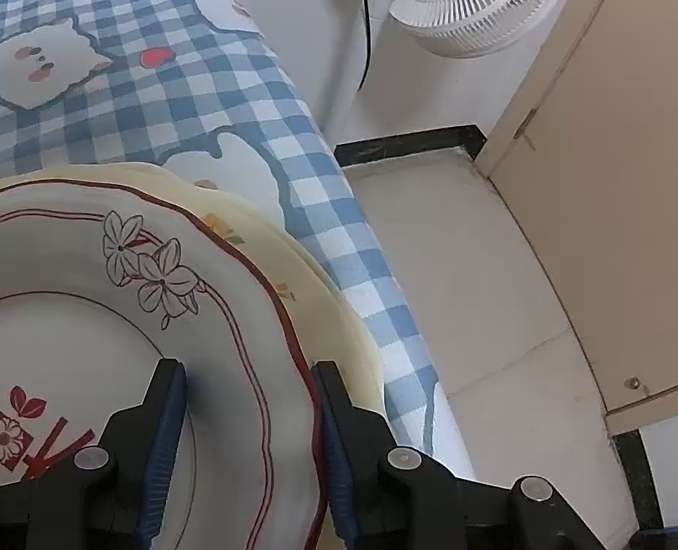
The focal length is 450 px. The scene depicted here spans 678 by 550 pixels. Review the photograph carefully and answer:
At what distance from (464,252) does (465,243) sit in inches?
1.10

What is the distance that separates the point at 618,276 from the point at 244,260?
1.10m

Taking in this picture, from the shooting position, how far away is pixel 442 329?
104.4cm

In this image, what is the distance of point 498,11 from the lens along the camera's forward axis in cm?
42.4

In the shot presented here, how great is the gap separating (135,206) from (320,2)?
69.2cm

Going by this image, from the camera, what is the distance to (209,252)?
120 mm

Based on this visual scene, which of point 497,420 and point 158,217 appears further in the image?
point 497,420

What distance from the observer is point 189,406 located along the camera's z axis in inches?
4.55

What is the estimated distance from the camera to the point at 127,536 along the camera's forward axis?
5.9cm

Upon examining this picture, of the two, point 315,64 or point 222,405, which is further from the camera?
point 315,64

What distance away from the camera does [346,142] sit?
108.2 cm

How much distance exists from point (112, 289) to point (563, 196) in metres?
1.16

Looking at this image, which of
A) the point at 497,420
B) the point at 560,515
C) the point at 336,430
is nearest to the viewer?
the point at 560,515

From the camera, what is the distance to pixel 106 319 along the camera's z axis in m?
0.13

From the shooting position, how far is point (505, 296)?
1.12 meters

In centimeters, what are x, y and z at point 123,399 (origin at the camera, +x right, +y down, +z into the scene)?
(-6.3, 3.8, 11.9)

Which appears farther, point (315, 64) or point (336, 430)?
point (315, 64)

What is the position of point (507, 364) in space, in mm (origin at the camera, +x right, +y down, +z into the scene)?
(427, 218, 1045)

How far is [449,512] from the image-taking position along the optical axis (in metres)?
0.07

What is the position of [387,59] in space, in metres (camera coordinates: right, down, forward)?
(0.120, -0.451, 0.872)

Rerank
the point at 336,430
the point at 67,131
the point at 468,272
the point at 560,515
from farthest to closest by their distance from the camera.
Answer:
the point at 468,272
the point at 67,131
the point at 336,430
the point at 560,515

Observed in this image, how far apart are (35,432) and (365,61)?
24.57 inches

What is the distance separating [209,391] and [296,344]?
1.07 inches
